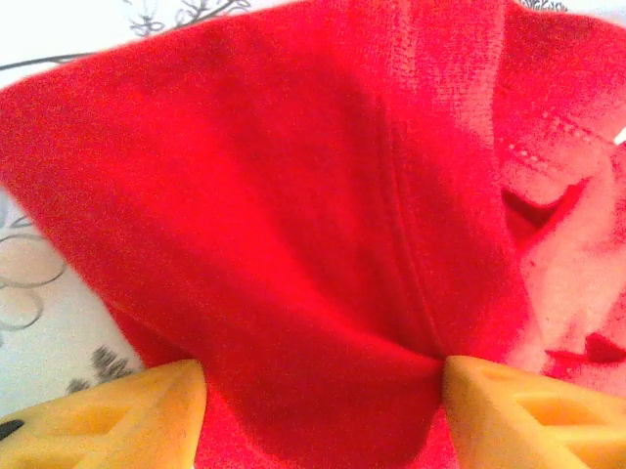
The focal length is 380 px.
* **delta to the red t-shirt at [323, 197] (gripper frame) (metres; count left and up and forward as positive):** +0.000, +0.039, +0.019
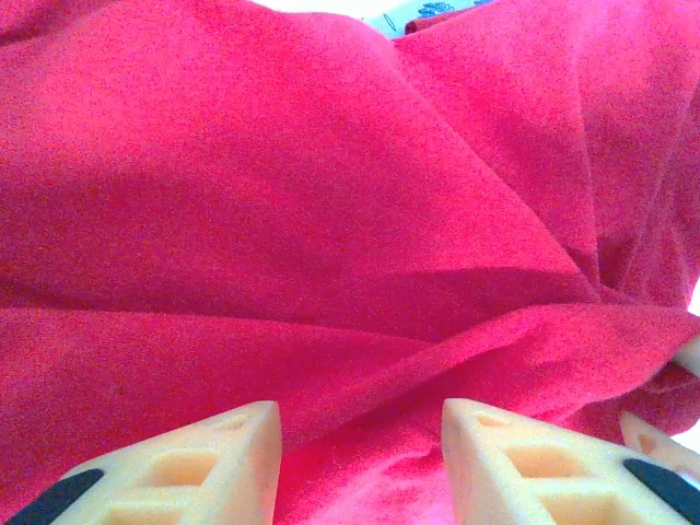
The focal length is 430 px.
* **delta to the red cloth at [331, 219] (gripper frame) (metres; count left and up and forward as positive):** +0.009, +0.023, +0.065
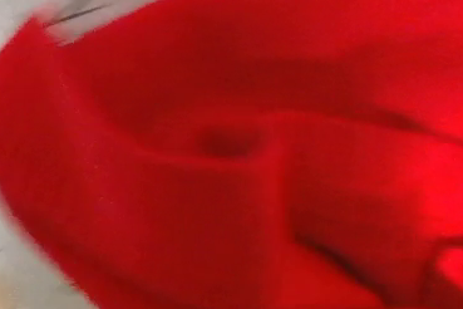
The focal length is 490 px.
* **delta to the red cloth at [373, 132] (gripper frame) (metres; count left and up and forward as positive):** -0.020, +0.036, +0.002
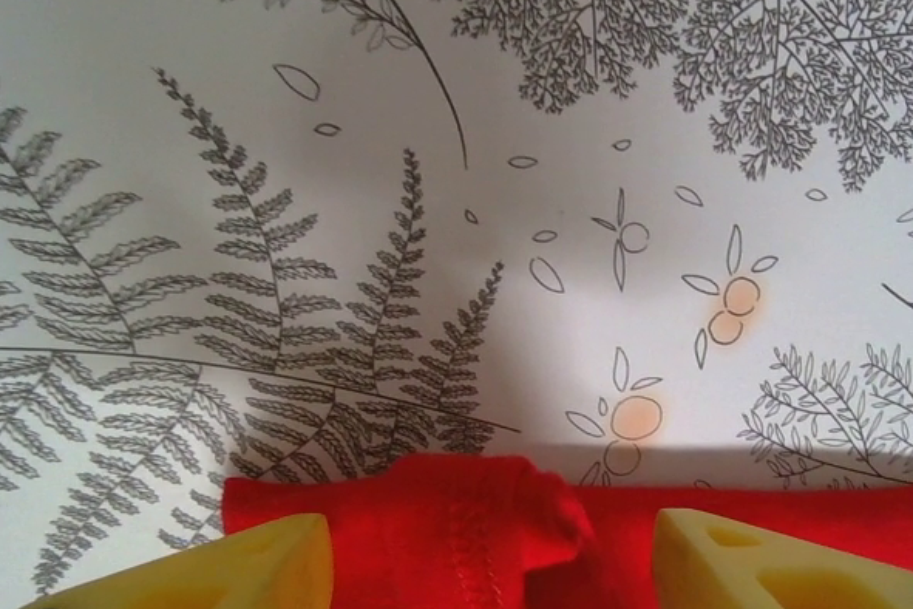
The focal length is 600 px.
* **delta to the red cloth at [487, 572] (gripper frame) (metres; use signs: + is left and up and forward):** +0.001, -0.016, +0.007
